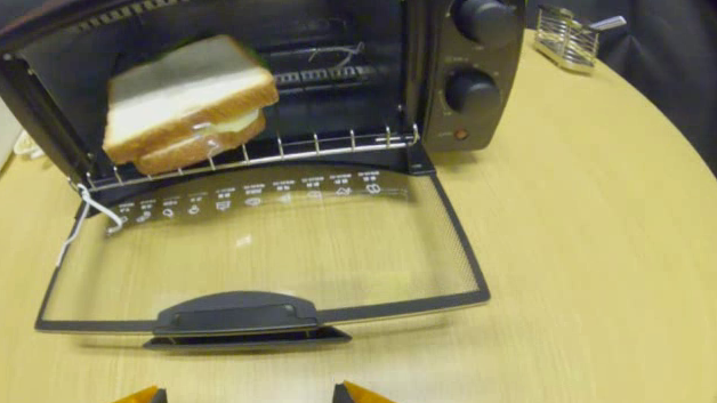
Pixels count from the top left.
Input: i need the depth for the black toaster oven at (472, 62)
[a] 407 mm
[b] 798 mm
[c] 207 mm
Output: c
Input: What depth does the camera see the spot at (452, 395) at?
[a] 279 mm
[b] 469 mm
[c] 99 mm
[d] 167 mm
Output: d
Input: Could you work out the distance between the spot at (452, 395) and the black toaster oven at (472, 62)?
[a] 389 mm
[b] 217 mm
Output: b
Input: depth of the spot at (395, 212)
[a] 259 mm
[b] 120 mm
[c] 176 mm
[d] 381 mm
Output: a
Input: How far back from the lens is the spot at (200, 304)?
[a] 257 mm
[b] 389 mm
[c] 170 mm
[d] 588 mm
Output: c
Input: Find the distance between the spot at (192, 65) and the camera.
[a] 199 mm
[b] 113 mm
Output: a
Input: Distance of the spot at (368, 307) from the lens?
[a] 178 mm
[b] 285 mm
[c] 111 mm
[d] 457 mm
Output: a
